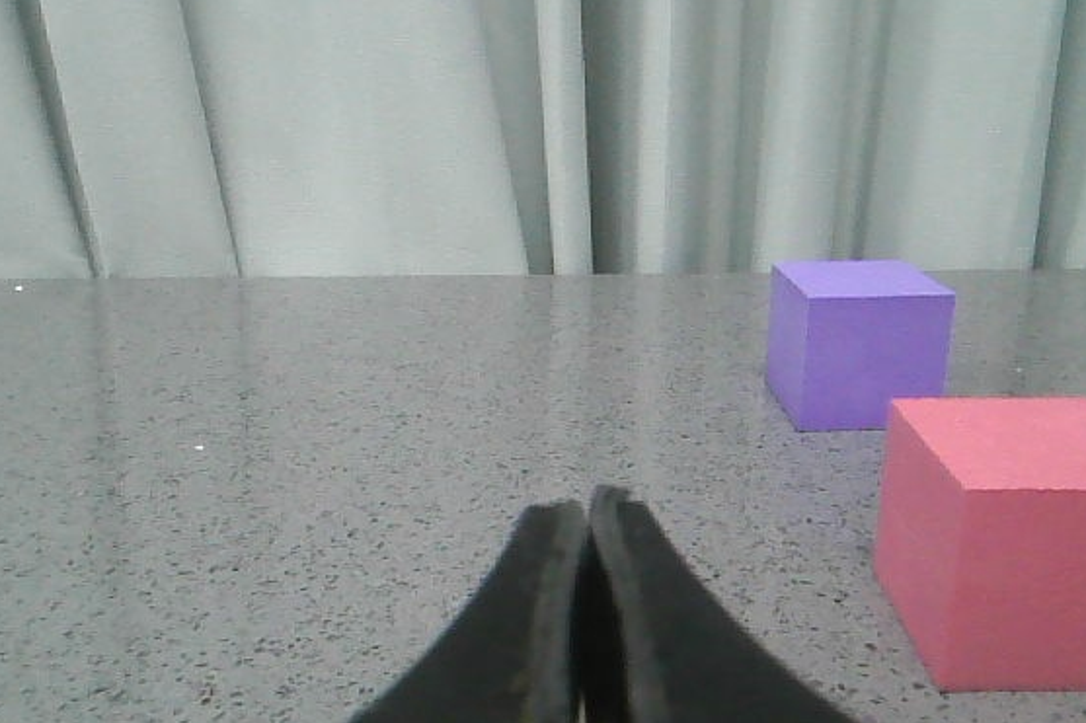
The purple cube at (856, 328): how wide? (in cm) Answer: ~8.0 centimetres
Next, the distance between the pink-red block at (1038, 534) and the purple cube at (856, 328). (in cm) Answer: ~16.5 centimetres
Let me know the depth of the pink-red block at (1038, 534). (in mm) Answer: ~236 millimetres
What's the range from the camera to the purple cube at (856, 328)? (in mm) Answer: ~393 millimetres
